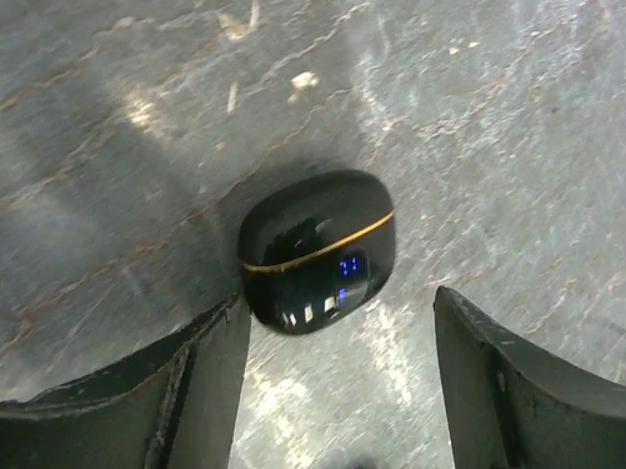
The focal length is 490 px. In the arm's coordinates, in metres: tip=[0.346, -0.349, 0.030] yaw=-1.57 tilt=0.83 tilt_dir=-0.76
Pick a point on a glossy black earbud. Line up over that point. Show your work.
Glossy black earbud: pixel (316, 250)
Going straight down, the gripper lands at: (341, 300)
Gap right in the image: about -0.011 m
Gap up in the image: about 0.019 m
Image right, in the arm's axes = (cos(yaw), sin(yaw)) = (cos(-1.57), sin(-1.57)) = (0.001, -1.000)
Image up, in the arm's axes = (-sin(yaw), cos(yaw)) = (1.000, 0.001)
Move = gap right * image right + gap up * image up = -0.011 * (0.001, -1.000) + 0.019 * (1.000, 0.001) = (0.019, 0.011) m
Goal = tip + move = (0.346, -0.349) + (0.019, 0.011) = (0.365, -0.338) m
Distance to move = sqrt(0.019^2 + 0.011^2) = 0.022 m
Already lined up (within 0.02 m)? 0.022 >= 0.02, so no
